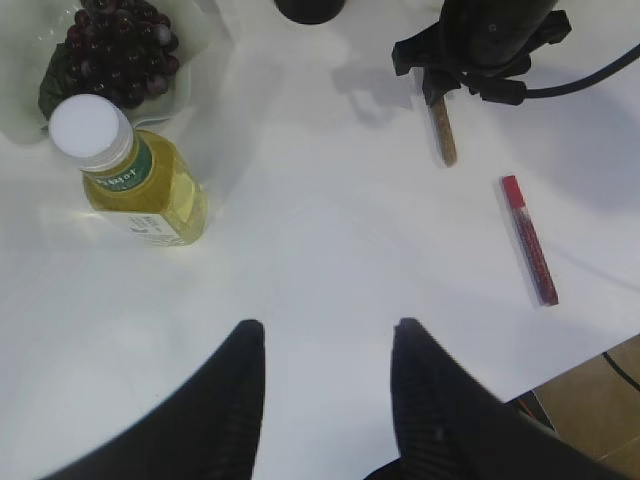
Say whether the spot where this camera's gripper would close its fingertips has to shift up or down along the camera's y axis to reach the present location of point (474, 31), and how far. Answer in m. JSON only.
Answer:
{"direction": "up", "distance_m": 0.167}

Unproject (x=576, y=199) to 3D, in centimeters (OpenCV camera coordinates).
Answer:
(25.7, -2.4, 49.7)

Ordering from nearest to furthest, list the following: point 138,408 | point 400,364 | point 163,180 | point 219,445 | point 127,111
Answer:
1. point 219,445
2. point 400,364
3. point 163,180
4. point 138,408
5. point 127,111

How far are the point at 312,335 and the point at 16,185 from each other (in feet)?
1.032

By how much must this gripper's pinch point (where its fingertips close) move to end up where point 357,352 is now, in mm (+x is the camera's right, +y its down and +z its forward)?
(32, 87, 333)

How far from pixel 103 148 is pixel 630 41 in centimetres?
55.4

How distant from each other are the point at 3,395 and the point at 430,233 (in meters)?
0.411

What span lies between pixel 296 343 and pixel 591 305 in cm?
28.4

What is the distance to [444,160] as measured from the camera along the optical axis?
0.499m

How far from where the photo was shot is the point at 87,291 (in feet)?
1.487

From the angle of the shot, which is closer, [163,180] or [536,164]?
[163,180]

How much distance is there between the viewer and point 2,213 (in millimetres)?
465

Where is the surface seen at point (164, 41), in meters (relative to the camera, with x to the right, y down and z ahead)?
(-0.143, -0.167, 0.455)

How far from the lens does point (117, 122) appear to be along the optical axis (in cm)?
27.7

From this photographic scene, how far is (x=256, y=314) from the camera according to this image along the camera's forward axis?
0.456 m

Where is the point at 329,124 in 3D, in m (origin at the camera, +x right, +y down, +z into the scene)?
(0.010, -0.101, 0.502)

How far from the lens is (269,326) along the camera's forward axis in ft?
1.491

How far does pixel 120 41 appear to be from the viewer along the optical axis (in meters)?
0.421

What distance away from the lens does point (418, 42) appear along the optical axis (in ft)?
1.346

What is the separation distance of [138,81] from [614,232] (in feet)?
1.570

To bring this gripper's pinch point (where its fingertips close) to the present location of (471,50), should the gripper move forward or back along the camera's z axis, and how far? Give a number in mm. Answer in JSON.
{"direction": "forward", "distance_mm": 247}

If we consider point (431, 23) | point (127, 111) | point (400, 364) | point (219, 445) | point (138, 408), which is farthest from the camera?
point (431, 23)

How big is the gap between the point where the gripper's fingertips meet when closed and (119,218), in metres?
0.285

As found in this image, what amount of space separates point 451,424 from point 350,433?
1.294 feet

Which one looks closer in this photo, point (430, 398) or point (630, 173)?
point (430, 398)

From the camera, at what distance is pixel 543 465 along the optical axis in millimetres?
64
